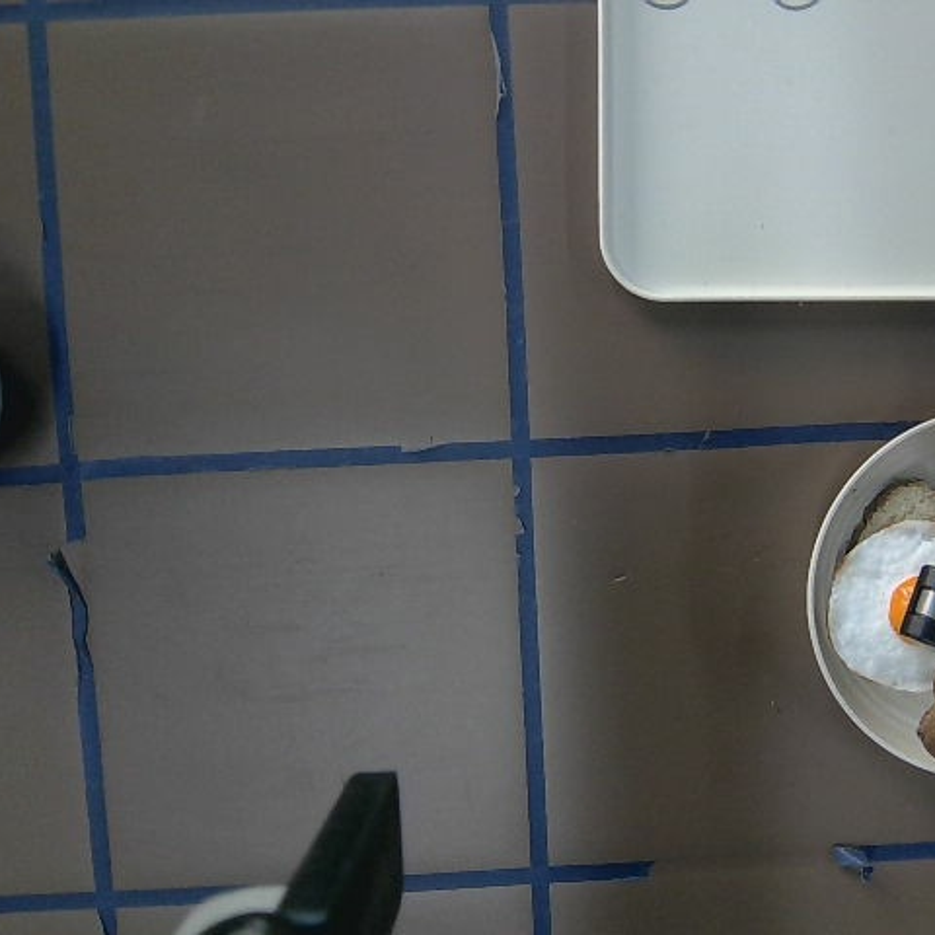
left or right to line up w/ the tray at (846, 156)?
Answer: right
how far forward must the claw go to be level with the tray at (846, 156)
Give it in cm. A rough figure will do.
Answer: 34
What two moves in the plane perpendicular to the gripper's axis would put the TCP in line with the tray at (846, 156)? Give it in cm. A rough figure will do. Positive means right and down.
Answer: 12, -19
